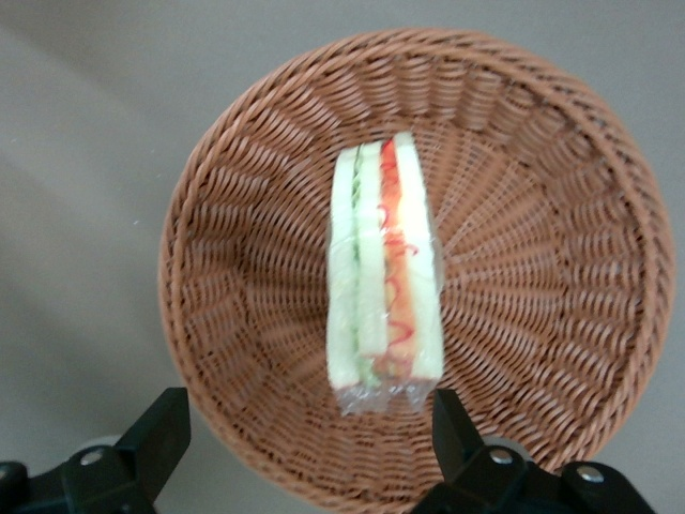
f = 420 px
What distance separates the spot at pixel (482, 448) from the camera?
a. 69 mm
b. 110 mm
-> b
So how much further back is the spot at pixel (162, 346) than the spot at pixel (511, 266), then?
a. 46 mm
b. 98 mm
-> a
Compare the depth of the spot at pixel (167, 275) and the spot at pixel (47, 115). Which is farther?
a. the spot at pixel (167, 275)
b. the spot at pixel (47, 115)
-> b
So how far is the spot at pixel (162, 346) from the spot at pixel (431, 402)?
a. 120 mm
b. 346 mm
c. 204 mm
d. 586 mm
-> c
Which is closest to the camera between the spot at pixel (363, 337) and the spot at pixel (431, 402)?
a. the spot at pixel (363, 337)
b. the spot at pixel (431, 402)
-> a
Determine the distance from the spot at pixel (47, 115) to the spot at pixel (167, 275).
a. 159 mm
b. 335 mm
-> a
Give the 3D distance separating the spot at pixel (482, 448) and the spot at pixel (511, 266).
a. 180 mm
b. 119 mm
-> a
